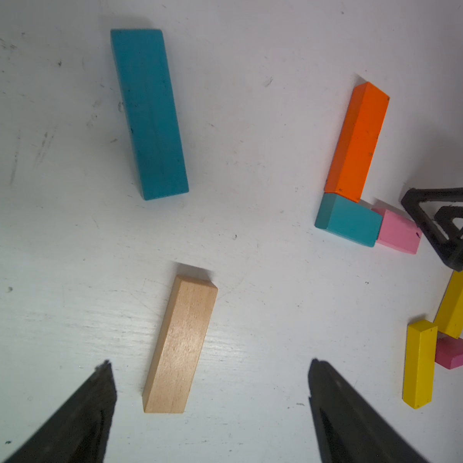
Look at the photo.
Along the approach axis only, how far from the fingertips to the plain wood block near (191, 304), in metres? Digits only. 0.073
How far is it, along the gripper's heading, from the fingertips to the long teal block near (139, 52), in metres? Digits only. 0.111
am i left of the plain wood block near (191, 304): No
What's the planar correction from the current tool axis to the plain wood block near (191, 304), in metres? left by 0.018 and down by 0.035
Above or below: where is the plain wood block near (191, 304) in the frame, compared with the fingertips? Above
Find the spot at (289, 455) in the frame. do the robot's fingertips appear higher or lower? Higher
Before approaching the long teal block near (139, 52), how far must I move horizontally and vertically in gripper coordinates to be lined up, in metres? left by 0.044 and up by 0.105
